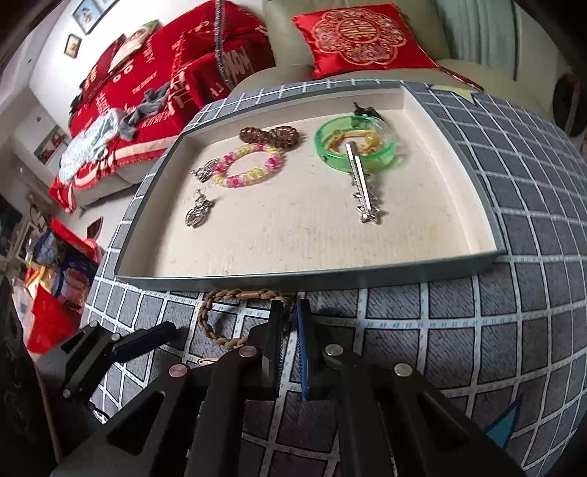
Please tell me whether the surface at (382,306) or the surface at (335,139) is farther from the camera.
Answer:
The surface at (335,139)
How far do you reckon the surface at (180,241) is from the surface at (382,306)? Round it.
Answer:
18 cm
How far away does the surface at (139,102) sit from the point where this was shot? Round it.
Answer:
115 cm
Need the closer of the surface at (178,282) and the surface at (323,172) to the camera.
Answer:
The surface at (178,282)
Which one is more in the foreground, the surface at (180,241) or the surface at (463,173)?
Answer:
The surface at (463,173)
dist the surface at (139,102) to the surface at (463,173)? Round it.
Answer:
193 cm
